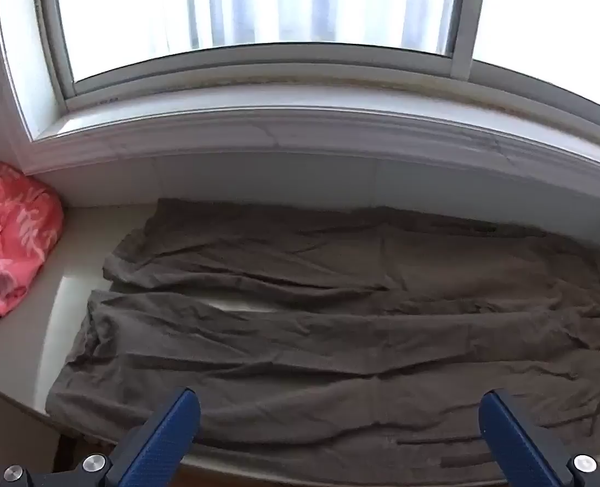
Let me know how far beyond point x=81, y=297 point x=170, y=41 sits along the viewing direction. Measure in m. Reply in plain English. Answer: The additional distance from the camera to point x=170, y=41, beyond point x=81, y=297, is 0.071 meters.
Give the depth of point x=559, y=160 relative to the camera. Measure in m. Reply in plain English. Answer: The z-distance from the camera to point x=559, y=160 is 0.394 meters.
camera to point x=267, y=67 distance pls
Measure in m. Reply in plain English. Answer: The distance between the lens and point x=267, y=67 is 0.519 meters.
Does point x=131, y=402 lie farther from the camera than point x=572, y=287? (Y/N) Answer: N
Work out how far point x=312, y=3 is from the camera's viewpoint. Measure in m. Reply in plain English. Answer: Point x=312, y=3 has a depth from the camera of 0.475 meters.
